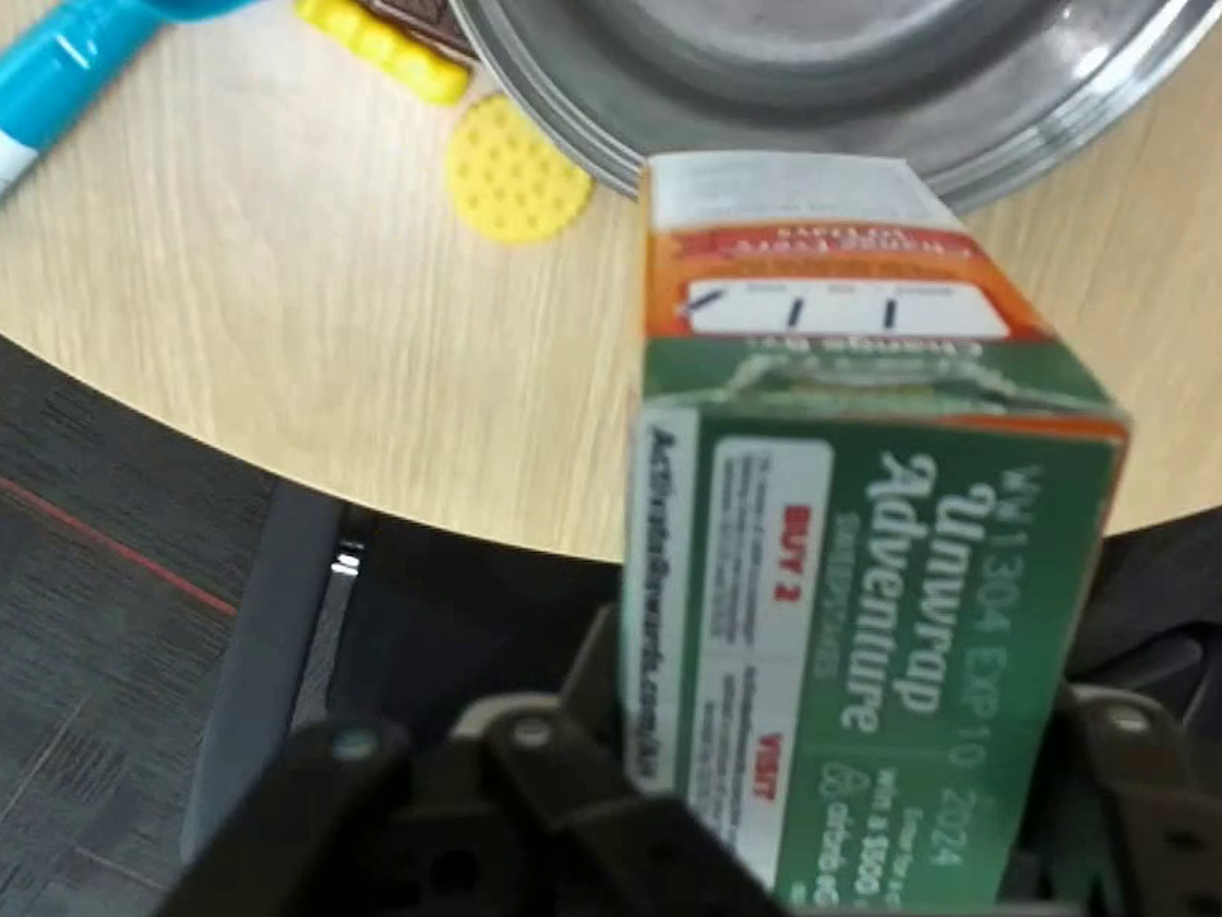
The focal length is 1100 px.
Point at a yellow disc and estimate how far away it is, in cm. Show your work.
Position in the image: (517, 185)
Opposite edges: (455, 130), (560, 229)
Apparent span = sqrt((560 - 455)^2 + (229 - 130)^2) = 144 px
Physical span ≈ 4.5 cm
Distance from the camera = focal length * physical span / apparent span = 1100 * 4.5 / 144 = 34.4 cm
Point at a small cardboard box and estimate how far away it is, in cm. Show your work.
Position in the image: (884, 433)
Opposite edges: (628, 522), (1098, 545)
Apparent span = sqrt((1098 - 628)^2 + (545 - 522)^2) = 471 px
Physical span ≈ 4.8 cm
Distance from the camera = focal length * physical span / apparent span = 1100 * 4.8 / 471 = 11.2 cm
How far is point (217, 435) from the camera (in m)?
0.394
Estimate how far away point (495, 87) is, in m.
0.344
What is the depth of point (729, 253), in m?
0.148
